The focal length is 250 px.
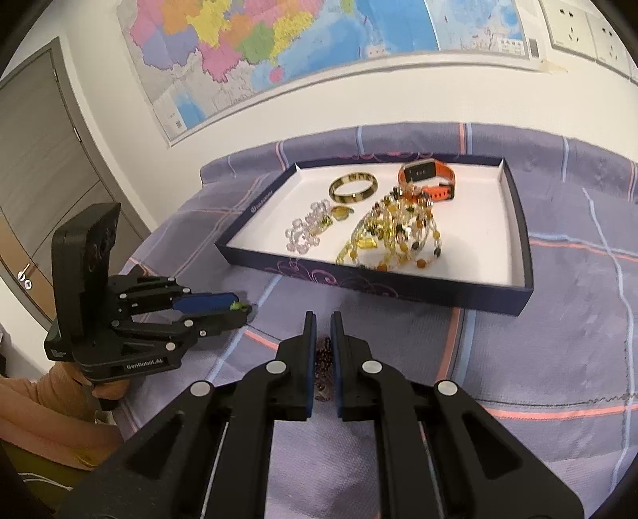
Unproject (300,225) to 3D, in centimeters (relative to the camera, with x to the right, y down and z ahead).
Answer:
(-2.4, -3.7, 28.4)

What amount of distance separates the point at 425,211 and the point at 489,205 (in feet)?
0.26

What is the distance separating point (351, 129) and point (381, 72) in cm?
11.6

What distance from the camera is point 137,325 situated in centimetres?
13.7

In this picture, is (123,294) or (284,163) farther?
(284,163)

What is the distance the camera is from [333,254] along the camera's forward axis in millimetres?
232

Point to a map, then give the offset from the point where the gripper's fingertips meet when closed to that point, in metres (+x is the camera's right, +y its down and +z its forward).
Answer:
[278,48], offset (-0.074, -0.397, 0.174)

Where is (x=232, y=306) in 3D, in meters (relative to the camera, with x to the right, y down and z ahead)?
(-0.081, 0.044, 0.211)

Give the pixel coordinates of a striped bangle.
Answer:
(354, 188)

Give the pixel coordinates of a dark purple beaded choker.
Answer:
[324, 365]

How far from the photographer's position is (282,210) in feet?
1.06

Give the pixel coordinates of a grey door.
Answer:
[35,167]

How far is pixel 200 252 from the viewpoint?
32.2cm

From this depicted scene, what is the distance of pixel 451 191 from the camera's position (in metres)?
0.22

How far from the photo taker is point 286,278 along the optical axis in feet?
0.76

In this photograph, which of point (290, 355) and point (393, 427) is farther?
point (290, 355)

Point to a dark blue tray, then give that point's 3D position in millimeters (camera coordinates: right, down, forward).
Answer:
[521,247], at (154, -8, 141)

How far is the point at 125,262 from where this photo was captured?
3.770ft

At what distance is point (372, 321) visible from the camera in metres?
0.17

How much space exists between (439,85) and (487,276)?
0.923 feet

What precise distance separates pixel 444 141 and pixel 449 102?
65 mm

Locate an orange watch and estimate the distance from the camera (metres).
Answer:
(424,175), 0.263 metres

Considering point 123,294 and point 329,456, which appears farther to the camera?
point 123,294
